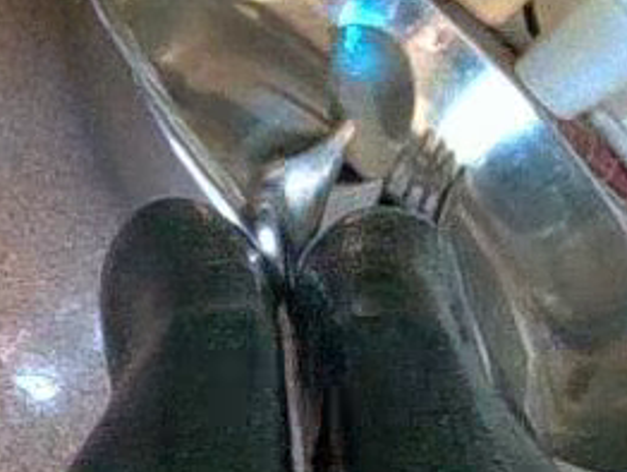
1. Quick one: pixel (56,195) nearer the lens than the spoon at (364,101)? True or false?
True.
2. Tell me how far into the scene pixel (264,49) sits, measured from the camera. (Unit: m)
0.259 m.
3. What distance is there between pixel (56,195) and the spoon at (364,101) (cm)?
13.1 cm.
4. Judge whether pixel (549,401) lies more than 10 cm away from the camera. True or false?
True.
